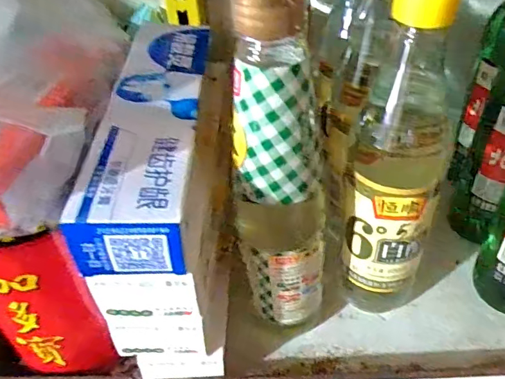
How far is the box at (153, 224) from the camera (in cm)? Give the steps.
Edge pixels: (148, 23), (146, 378)
True size ≈ 24.6 cm
Size in pixels = √((148 − 146)² + (378 − 23)²) = 355 px
Focal length ≈ 440 px
Depth = focal length × true size / size in pixels = 440 × 24.6 / 355 = 30.5 cm
